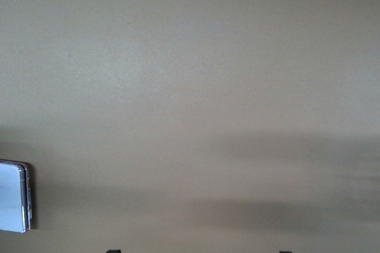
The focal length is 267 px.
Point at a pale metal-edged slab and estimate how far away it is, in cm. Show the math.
Position in the image: (11, 196)
Opposite edges: (15, 161), (15, 232)
Size in pixels = 232 - 161 = 71 px
Real size ≈ 8.6 cm
Depth = focal length · real size / size in pixels = 267 · 8.6 / 71 = 32.3 cm
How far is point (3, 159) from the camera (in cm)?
31.7
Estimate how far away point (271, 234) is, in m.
0.327
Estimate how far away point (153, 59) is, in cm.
28.9
